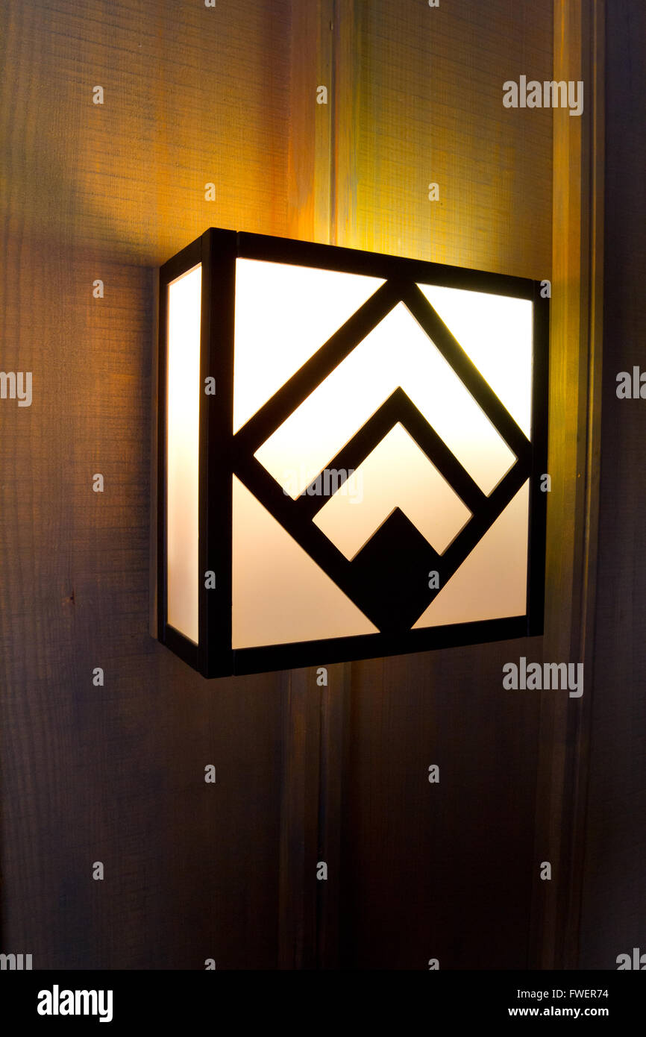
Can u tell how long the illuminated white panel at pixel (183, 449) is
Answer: 21.7 cm.
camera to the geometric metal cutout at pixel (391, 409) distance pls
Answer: 45.7 cm.
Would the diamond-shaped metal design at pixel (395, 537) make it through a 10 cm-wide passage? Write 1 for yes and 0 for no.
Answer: 0
